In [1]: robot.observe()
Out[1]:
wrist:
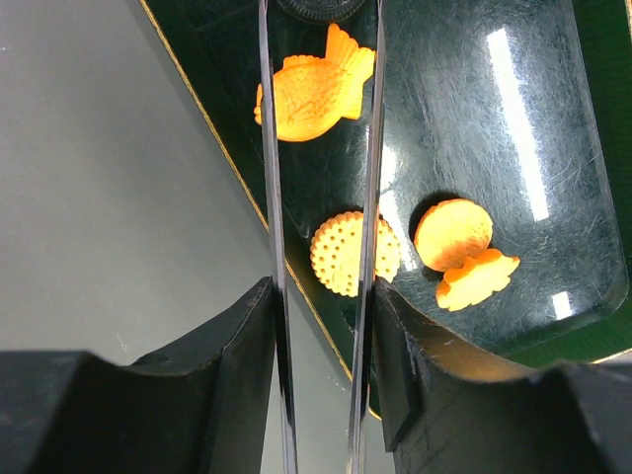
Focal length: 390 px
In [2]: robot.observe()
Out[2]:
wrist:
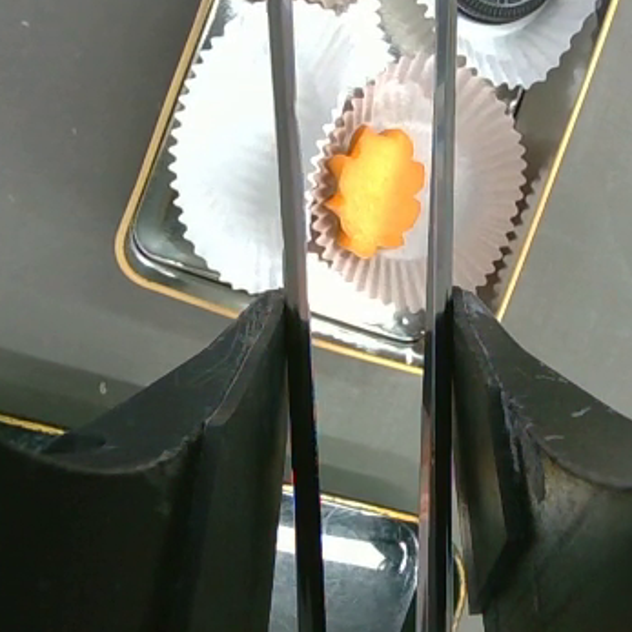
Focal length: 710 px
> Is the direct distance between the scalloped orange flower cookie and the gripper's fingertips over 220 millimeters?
no
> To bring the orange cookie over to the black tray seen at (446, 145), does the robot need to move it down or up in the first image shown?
up
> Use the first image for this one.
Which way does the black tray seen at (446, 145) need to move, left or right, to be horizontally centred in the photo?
left
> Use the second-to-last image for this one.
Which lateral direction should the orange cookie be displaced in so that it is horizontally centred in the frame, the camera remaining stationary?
left
